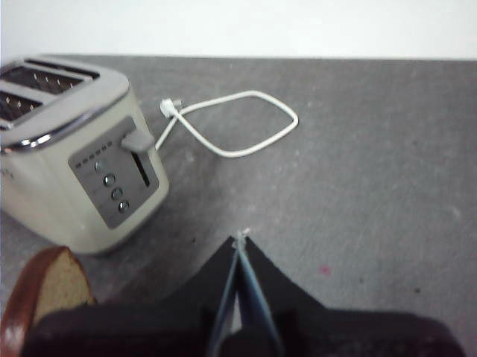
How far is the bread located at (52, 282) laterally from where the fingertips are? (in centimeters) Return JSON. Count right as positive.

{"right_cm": -12.6}

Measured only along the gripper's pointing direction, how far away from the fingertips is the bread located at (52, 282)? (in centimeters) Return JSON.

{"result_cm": 6.6}

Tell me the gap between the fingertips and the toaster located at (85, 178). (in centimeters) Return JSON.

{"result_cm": 24.9}

